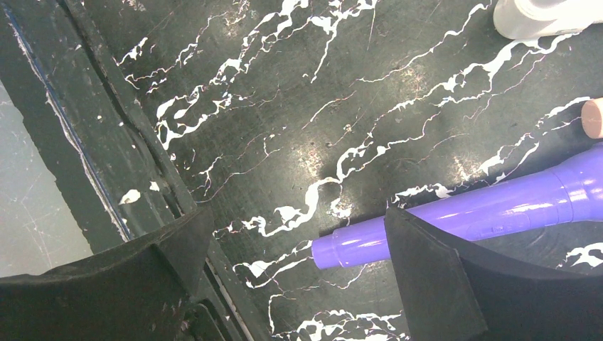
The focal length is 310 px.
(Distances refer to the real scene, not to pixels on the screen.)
The distance separating pixel (137, 46) and pixel (95, 271) is roughly 11.6 inches.
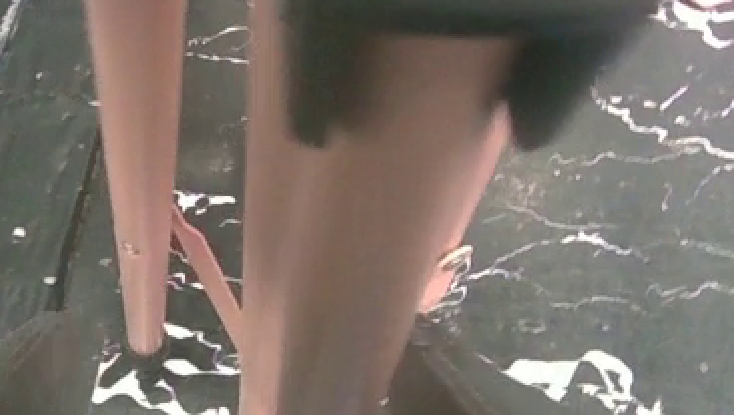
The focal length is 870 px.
The distance separating pixel (206, 250) and pixel (569, 394) is roughly 6.3 inches.
